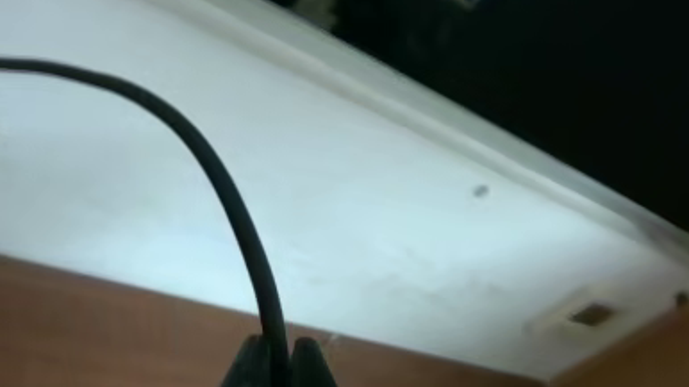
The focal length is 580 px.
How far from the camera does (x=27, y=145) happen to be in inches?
20.43

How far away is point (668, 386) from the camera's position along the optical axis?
3.294ft

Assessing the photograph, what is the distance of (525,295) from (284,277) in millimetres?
393

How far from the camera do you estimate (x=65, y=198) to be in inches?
22.76

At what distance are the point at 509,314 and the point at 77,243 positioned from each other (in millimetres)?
662

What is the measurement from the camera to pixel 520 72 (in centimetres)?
71.2

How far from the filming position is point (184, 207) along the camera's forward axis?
0.625 meters

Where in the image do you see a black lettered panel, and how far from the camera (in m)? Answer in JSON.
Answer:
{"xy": [652, 40], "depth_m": 0.707}

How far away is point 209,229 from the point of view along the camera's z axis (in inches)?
25.91

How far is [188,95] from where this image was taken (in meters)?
0.520

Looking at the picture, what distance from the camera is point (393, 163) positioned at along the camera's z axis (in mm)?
643

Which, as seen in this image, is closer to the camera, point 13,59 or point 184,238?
point 13,59

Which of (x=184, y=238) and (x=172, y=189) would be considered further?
(x=184, y=238)

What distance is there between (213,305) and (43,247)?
235mm

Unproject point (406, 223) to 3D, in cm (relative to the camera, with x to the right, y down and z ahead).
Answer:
(7.4, 3.7, 72.8)

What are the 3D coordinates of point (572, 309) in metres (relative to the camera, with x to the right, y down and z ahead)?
(0.364, 0.186, 0.977)

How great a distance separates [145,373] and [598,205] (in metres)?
0.609

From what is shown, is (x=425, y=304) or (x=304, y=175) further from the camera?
(x=425, y=304)
